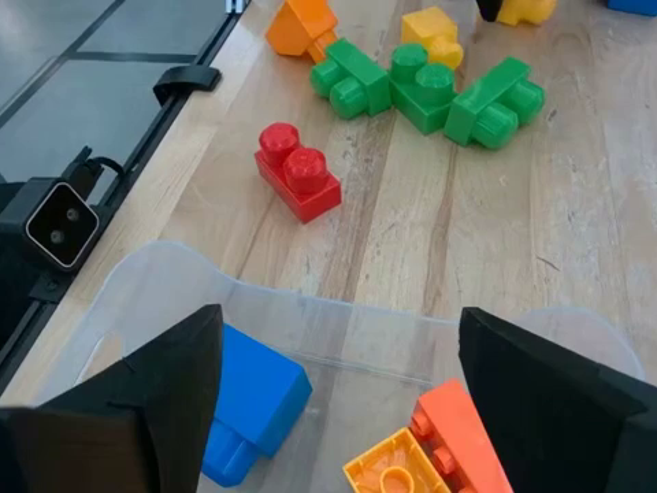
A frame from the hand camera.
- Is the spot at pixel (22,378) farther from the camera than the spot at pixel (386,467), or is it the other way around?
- the spot at pixel (22,378)
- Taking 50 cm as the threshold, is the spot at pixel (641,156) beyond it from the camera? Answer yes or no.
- no
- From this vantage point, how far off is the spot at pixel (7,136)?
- approximately 175.2 cm
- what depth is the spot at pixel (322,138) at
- approximately 33.4 cm
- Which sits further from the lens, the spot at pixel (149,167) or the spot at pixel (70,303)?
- the spot at pixel (149,167)
